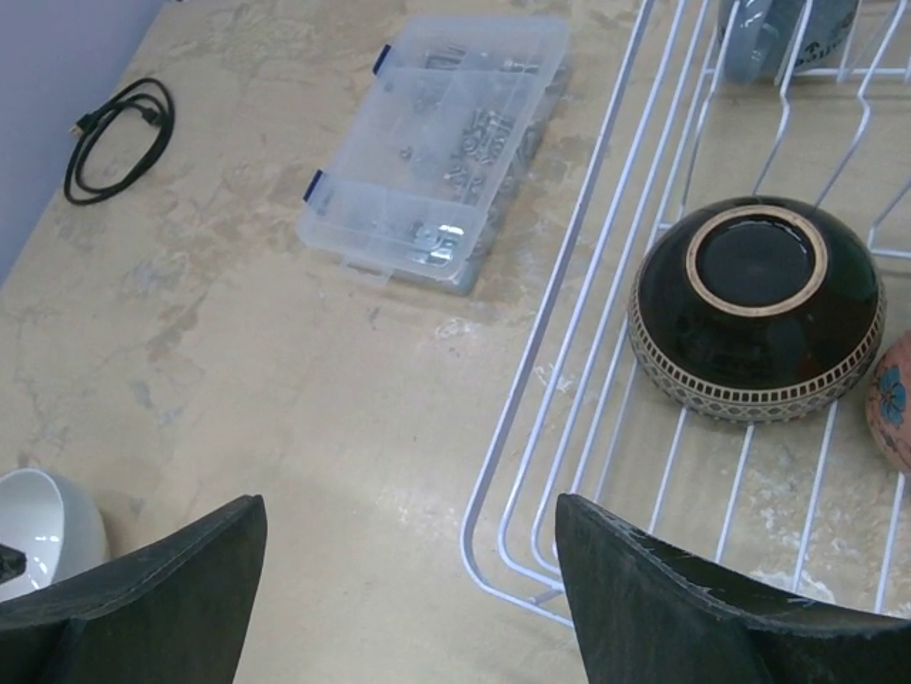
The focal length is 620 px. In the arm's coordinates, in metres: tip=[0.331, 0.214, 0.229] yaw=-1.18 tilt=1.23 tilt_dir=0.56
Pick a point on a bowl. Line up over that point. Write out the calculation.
Bowl: pixel (757, 295)
Going straight down, the gripper lands at: (584, 581)
Error right in the picture ≈ 0.102 m
Error up in the picture ≈ 0.098 m
Picture right, in the arm's axes = (cos(yaw), sin(yaw)) = (cos(-1.18), sin(-1.18)) = (0.381, -0.925)
Picture up, in the arm's axes = (-sin(yaw), cos(yaw)) = (0.925, 0.381)
Move = error right · picture right + error up · picture up = 0.102 · (0.381, -0.925) + 0.098 · (0.925, 0.381) = (0.130, -0.057) m
Target = tip + move = (0.331, 0.214) + (0.130, -0.057) = (0.461, 0.157) m
Distance to move = √(0.130² + (-0.057)²) = 0.142 m
Lined up to begin with (within 0.02 m)? 0.142 ≥ 0.02, so no
